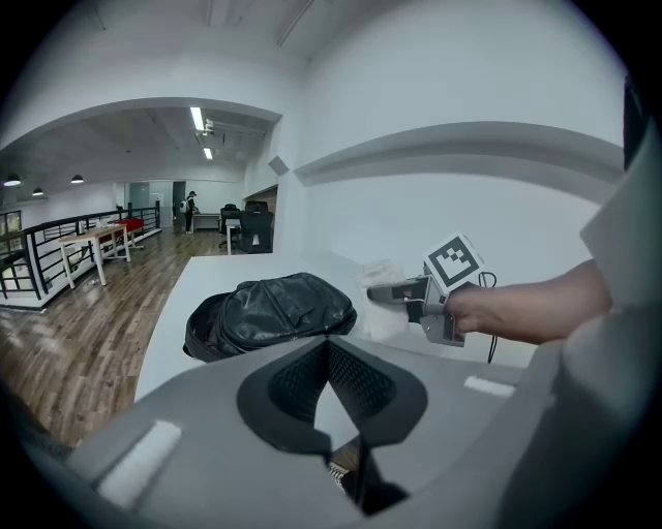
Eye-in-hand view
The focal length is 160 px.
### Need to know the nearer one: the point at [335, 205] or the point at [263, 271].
point at [263, 271]

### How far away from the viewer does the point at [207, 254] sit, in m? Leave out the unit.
2.83

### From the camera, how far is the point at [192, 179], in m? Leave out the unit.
3.93

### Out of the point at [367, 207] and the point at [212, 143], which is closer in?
point at [367, 207]

